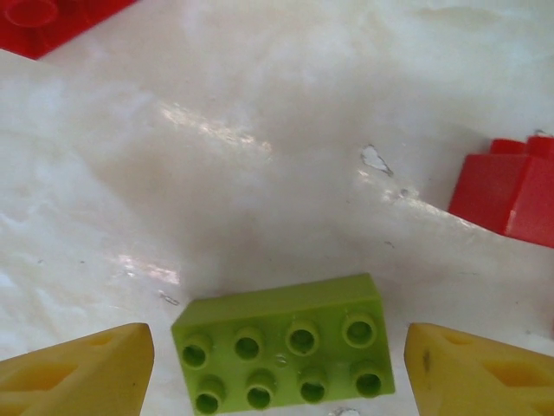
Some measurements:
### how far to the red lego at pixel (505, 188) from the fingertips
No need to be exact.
7cm.

